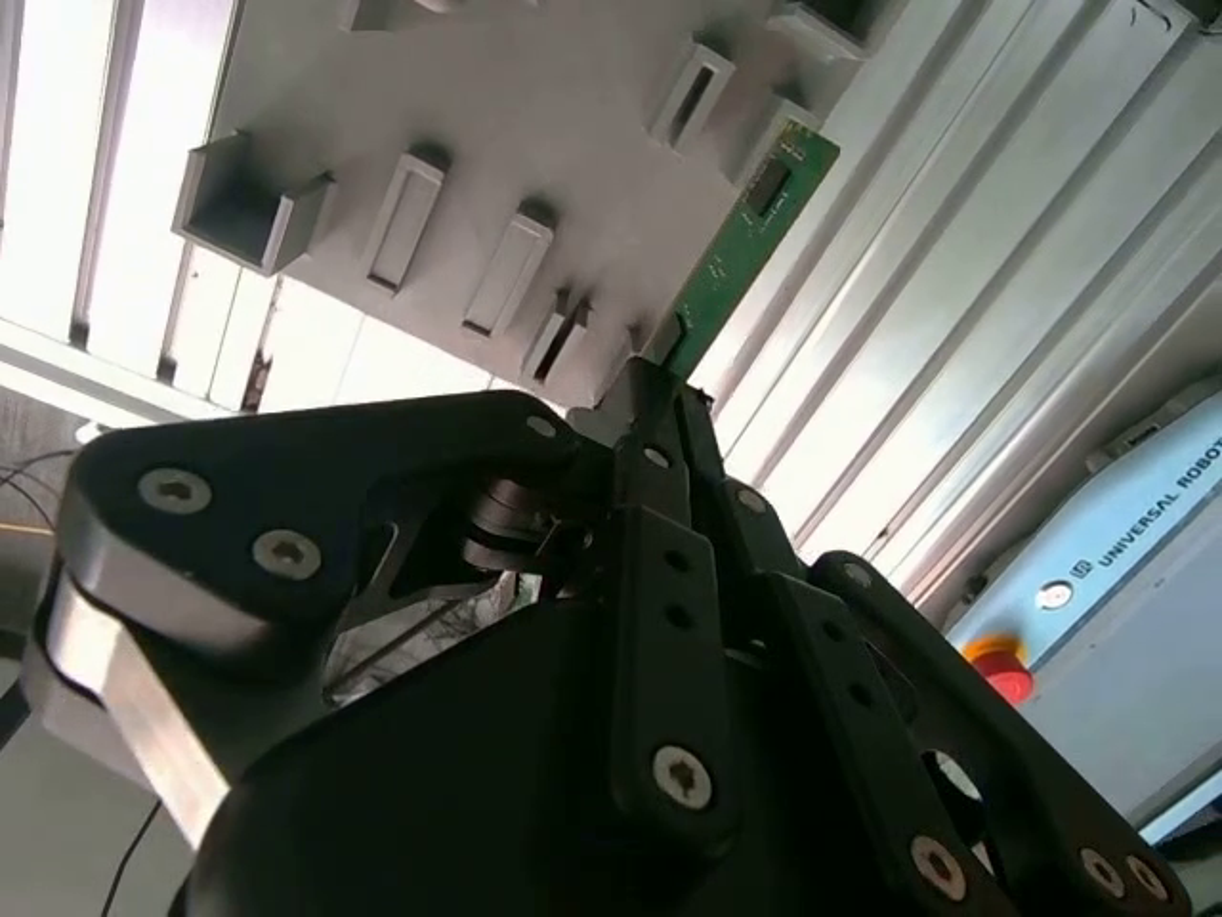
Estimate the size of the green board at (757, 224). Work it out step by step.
Physical size ≈ 5.6 cm
Opposite edges: (666, 365), (816, 134)
Size in pixels = √((816 - 666)² + (365 - 134)²) = 275 px
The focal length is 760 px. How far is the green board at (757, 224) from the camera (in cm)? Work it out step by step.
Depth = focal length × physical size / size in pixels = 760 × 5.6 / 275 = 15.5 cm
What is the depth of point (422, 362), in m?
0.348
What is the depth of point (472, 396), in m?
0.115
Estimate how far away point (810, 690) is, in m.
0.085
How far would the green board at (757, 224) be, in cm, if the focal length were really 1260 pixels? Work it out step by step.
Depth = focal length × physical size / size in pixels = 1260 × 5.6 / 275 = 25.7 cm
